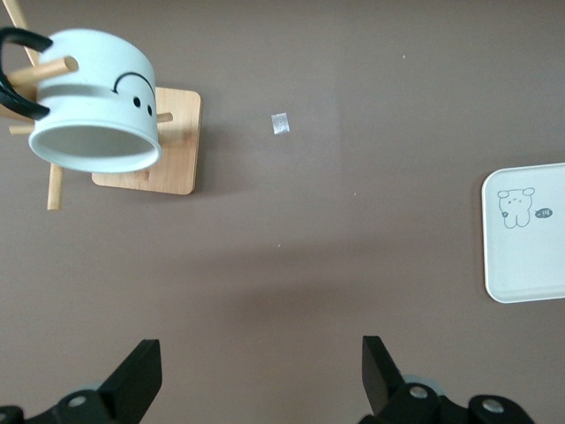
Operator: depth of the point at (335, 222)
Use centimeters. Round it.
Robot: About 55 centimeters.
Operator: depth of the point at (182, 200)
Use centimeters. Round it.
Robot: About 55 centimeters.
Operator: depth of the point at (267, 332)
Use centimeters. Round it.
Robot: About 57 centimeters.
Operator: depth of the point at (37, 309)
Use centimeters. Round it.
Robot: About 56 centimeters.
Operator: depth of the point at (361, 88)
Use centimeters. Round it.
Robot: About 53 centimeters.
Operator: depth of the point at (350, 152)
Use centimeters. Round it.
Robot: About 54 centimeters.
